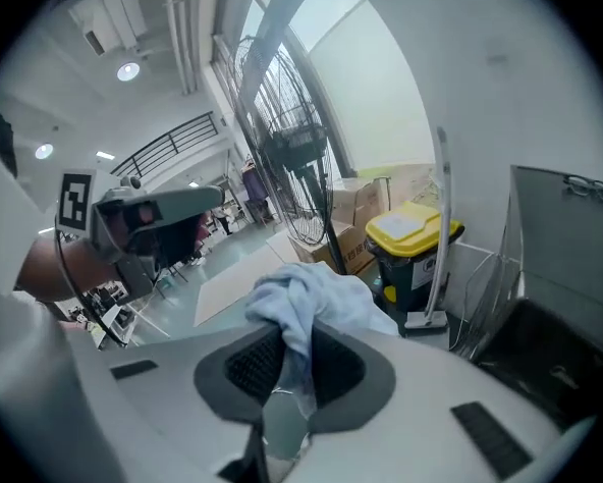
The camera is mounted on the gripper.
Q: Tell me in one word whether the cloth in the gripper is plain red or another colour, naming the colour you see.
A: Blue
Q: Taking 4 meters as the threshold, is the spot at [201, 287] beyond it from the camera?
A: Nope
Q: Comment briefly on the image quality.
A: Hazy and soft, with dark corners
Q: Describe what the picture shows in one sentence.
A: A gripper holds a pale blue cloth over a light-coloured surface in a large indoor space, with a standing fan, cardboard boxes and a yellow-lidded bin behind it.
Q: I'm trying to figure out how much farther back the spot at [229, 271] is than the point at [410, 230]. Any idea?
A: 1.62 meters
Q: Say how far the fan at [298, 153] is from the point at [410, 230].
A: 0.57 meters
